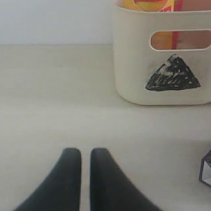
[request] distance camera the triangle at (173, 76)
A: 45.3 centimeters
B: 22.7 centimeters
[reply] A
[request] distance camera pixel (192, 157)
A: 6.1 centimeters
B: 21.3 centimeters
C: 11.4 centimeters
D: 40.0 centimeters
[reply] D
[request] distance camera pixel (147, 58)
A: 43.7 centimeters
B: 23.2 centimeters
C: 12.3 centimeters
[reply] A
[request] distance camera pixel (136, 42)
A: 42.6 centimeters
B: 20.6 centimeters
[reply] A
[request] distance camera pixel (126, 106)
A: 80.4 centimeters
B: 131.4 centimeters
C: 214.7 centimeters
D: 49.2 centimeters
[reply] D
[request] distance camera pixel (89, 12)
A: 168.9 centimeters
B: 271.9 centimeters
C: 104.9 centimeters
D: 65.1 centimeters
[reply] D
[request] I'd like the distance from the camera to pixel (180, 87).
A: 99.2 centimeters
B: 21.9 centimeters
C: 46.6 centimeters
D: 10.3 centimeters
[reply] C
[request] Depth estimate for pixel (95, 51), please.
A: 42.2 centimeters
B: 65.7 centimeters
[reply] B
